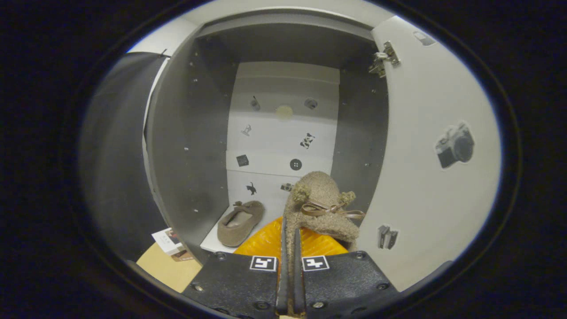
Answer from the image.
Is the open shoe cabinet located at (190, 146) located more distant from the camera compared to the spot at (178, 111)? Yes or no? Yes
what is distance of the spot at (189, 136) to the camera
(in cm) 23.2
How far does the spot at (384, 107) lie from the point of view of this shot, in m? 0.180
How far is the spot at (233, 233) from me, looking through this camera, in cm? 27.2
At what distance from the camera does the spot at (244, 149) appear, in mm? 420
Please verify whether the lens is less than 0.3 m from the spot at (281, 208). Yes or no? No
